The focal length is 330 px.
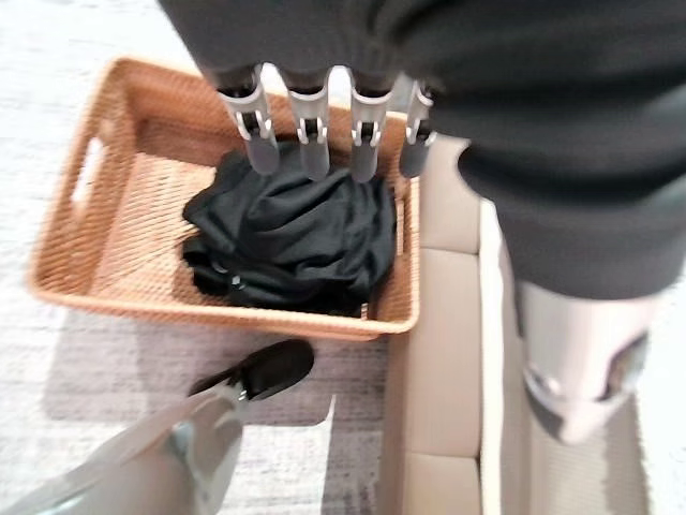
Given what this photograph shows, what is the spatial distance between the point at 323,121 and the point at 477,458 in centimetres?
39.6

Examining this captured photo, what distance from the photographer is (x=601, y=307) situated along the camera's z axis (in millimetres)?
96

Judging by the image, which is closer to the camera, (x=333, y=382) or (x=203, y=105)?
(x=203, y=105)

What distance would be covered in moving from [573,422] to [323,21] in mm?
149

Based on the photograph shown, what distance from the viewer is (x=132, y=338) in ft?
1.887

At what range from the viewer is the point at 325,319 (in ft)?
1.338

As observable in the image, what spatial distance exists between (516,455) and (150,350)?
1.865 feet

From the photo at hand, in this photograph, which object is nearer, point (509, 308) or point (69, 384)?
point (509, 308)

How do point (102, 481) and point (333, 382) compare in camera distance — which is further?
point (333, 382)

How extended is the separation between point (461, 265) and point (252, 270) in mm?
282

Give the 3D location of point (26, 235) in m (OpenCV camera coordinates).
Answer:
(-0.575, -0.073, 0.586)

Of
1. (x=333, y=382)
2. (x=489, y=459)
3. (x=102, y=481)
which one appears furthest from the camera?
(x=333, y=382)

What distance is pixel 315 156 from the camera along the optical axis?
0.514ft

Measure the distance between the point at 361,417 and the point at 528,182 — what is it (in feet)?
2.056

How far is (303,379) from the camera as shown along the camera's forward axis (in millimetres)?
623

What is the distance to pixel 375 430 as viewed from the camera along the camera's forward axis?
2.053 ft

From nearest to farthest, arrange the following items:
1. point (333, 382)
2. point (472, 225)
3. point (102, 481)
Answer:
point (102, 481) < point (472, 225) < point (333, 382)

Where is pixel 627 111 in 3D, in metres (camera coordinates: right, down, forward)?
(0.041, -0.024, 0.049)

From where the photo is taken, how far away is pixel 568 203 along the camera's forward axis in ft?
0.211

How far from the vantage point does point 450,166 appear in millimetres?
519

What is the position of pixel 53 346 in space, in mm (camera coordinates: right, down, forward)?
(-492, 115, 549)

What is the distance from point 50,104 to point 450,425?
935 millimetres

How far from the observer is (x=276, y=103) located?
1.429 feet
